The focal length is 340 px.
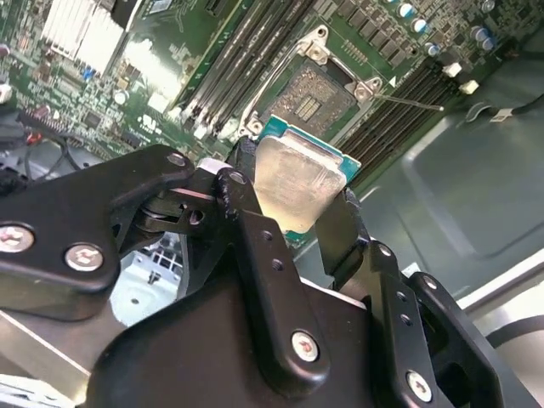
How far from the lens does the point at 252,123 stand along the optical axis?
0.877 ft

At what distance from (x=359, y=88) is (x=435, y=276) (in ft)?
0.465

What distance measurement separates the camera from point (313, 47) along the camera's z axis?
0.236m

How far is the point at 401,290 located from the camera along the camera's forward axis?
9.6 cm

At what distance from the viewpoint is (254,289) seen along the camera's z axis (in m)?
0.071

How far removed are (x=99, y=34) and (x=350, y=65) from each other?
6.98 inches

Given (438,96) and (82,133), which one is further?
(82,133)

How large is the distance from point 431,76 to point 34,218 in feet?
0.868

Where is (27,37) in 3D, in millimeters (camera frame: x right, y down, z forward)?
(-172, -117, 237)

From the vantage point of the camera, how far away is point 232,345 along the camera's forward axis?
0.207 ft

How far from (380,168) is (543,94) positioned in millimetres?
120

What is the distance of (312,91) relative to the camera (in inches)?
9.99

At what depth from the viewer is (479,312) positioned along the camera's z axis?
6.79 inches

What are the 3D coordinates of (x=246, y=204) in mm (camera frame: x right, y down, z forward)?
(-7, 1, 101)

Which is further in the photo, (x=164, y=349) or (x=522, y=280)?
(x=522, y=280)

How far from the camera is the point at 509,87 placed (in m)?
0.230

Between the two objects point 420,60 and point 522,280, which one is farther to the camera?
point 420,60

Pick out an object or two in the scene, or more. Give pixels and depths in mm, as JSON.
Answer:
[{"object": "cpu", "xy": [299, 181], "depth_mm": 146}]
